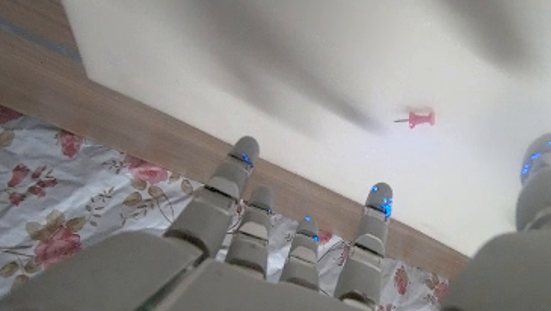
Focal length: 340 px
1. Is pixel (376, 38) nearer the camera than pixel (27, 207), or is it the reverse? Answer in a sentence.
Pixel (376, 38) and pixel (27, 207) differ in depth, and the closer of them is pixel (376, 38).
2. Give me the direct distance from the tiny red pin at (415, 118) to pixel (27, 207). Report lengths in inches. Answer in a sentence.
The 3D distance between the tiny red pin at (415, 118) and pixel (27, 207) comes to 20.9 inches.
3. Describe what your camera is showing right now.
My grey robotic hand, with blue lights on its fingers, is over a white surface with a pink push pin on it, next to a wooden surface and some floral fabric.
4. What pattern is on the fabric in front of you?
It has a floral pattern of pinkish-red flowers and leaves.
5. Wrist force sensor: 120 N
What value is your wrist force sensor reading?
My wrist force sensor is reading 120 N.
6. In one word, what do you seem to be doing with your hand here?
Reaching
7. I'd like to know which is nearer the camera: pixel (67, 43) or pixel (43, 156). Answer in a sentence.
Of pixel (67, 43) and pixel (43, 156), nearest the camera position is pixel (67, 43).
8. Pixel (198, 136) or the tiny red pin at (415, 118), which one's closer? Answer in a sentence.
In the depth comparison of the tiny red pin at (415, 118) and pixel (198, 136), the closer one is the tiny red pin at (415, 118).
